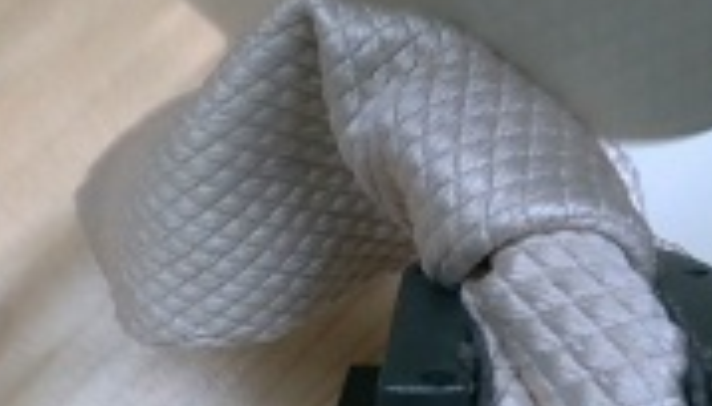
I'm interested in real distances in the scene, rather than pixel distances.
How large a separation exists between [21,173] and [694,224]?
13.2 centimetres

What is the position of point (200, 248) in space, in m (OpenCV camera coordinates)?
(-0.019, 0.006, 0.112)

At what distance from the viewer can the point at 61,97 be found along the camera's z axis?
0.607 ft

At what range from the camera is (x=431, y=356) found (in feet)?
0.264

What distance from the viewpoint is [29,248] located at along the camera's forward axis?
173mm

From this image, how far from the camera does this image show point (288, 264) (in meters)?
0.115

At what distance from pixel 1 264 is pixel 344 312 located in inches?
2.57

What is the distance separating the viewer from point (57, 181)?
0.584ft

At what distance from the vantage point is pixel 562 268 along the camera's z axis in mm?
85

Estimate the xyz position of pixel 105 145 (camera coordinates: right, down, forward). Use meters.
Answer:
(-0.049, -0.011, 0.180)

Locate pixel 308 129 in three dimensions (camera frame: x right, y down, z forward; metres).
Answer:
(-0.006, -0.009, 0.113)

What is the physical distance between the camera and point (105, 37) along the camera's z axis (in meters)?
0.190

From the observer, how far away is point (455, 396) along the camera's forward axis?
0.245ft

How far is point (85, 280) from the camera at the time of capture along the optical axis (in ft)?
0.558
